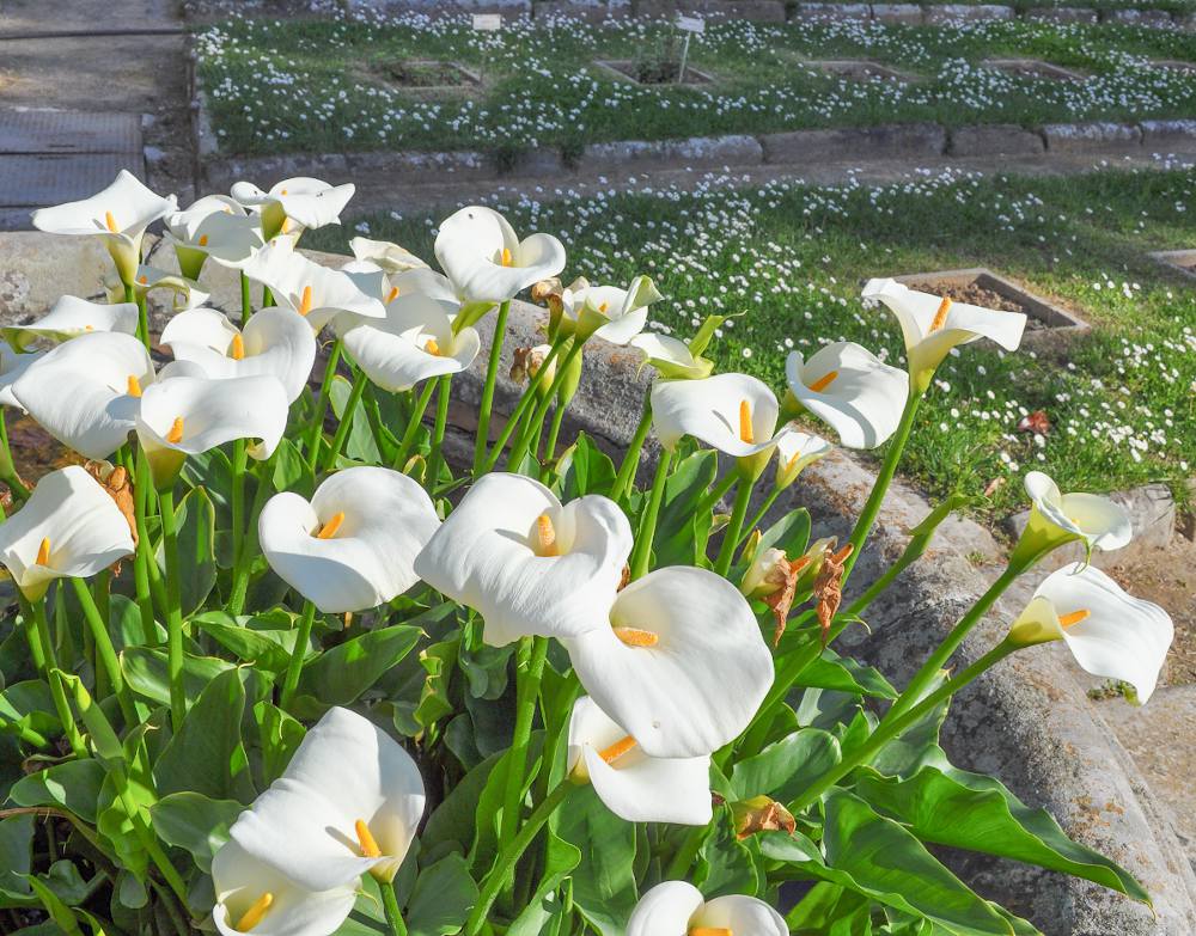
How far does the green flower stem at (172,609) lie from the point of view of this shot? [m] 1.31 m
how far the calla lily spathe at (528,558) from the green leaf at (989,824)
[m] 0.41 m
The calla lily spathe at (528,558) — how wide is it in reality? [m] 0.13 m
